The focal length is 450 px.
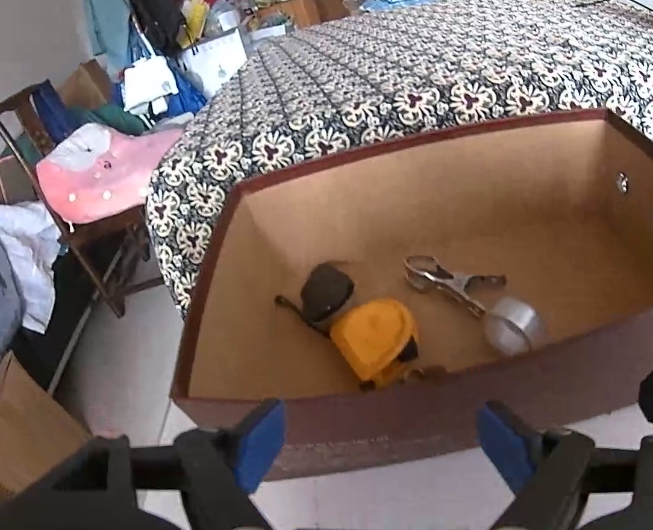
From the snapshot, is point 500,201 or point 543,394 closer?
point 543,394

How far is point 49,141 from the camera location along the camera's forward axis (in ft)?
4.718

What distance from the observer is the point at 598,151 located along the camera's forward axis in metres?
0.318

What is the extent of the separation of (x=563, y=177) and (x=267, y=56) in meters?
0.635

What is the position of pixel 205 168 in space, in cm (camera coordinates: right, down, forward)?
(-11.9, -9.4, 42.2)

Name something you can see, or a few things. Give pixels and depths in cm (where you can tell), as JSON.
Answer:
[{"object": "yellow tape measure", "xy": [378, 342], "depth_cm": 29.9}, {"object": "open-topped box", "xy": [429, 417], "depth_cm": 19.5}, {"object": "metal clamp", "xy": [453, 282], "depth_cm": 33.1}, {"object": "clear tape roll", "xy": [517, 327]}]

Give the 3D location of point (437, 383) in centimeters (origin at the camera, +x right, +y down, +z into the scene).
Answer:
(4.4, 4.7, 17.2)

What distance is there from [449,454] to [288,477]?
0.337ft

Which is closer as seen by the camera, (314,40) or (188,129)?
(188,129)

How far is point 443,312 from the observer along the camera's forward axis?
0.327m

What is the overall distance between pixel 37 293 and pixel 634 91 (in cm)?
155.5

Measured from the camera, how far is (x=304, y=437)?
0.209 metres

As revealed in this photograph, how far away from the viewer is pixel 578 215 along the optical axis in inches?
14.09

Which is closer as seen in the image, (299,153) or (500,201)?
(500,201)

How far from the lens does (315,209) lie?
37.1 centimetres

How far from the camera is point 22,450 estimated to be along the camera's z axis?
877 millimetres

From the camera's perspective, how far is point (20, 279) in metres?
1.208

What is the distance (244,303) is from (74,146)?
4.830ft
